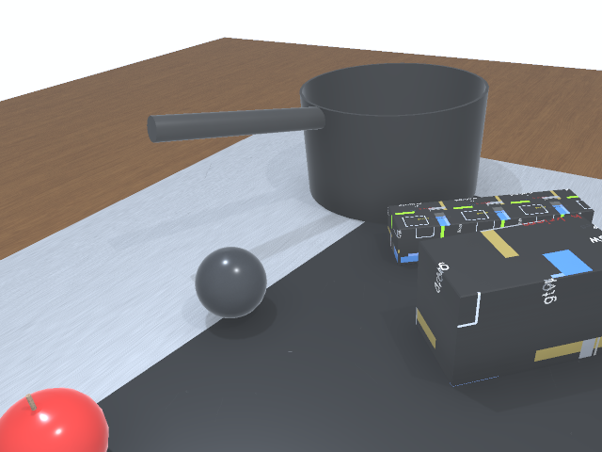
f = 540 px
The z-distance from the camera to the ball seen at (x=230, y=282) is 0.406 meters.
The range offset of the spot at pixel (x=79, y=314) beyond the spot at pixel (x=550, y=282) is 0.136 meters.
As for the spot at pixel (x=227, y=123) and the spot at pixel (x=417, y=311), the farther away is the spot at pixel (x=227, y=123).
The distance from the camera to the pot seen at (x=369, y=147) comes out to 0.513 meters.
Of the spot at pixel (x=472, y=201) and the spot at pixel (x=199, y=292), the one nearer the lens is the spot at pixel (x=199, y=292).
Looking through the camera, the spot at pixel (x=389, y=280) is about 0.467 meters away.
The Euclidean distance from the ball seen at (x=230, y=282) to the spot at pixel (x=227, y=123) measures 0.145 meters.
